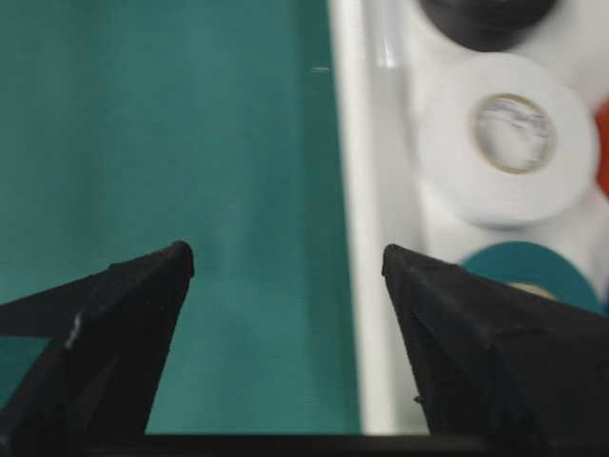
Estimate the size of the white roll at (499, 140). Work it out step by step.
Physical size ≈ 7.5 cm
Opposite edges: (436, 89), (575, 202)
Size in pixels = √((575 − 436)² + (202 − 89)²) = 179 px
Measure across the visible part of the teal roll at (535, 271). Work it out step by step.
Physical size ≈ 1.7 cm
Opposite edges: (531, 285), (543, 247)
Size in pixels = √((543 − 531)² + (285 − 247)²) = 40 px
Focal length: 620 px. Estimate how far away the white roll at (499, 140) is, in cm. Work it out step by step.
Distance = focal length × physical size / size in pixels = 620 × 7.5 / 179 = 26.0 cm
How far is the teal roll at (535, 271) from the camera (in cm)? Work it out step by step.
Distance = focal length × physical size / size in pixels = 620 × 1.7 / 40 = 26.4 cm
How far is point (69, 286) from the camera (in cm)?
11.3
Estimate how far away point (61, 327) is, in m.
0.09
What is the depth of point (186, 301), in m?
0.25
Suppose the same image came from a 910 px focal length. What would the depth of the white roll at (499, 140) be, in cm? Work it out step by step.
Distance = focal length × physical size / size in pixels = 910 × 7.5 / 179 = 38.1 cm
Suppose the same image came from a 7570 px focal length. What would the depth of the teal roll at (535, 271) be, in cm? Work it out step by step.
Distance = focal length × physical size / size in pixels = 7570 × 1.7 / 40 = 321.7 cm
